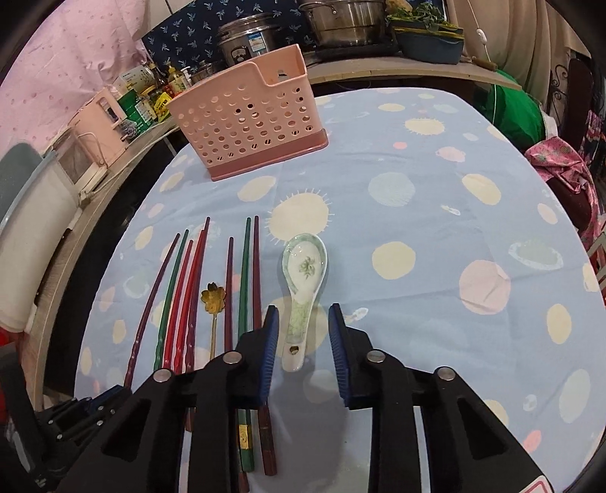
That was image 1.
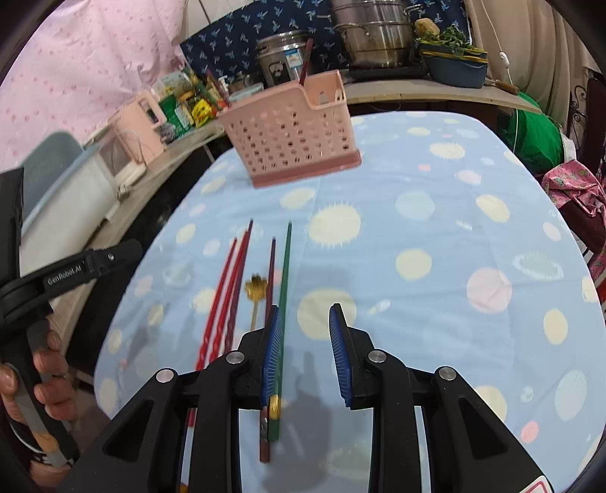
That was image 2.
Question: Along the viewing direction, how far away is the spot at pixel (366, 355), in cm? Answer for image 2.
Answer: 7.8 centimeters

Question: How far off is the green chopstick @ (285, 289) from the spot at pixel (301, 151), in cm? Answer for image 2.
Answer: 20.7 centimeters

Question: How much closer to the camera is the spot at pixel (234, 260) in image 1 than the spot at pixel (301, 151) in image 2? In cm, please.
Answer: 9.9 centimeters

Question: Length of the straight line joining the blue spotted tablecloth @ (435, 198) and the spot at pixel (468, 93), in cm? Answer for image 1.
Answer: 66.8 centimeters

